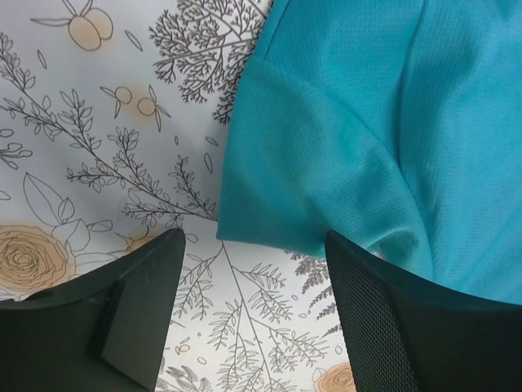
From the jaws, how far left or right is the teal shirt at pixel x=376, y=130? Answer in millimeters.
Something like 52 millimeters to the right.
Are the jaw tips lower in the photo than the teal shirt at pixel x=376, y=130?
Yes.
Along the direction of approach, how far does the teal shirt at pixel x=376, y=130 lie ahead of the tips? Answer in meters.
0.025 meters from the fingertips.
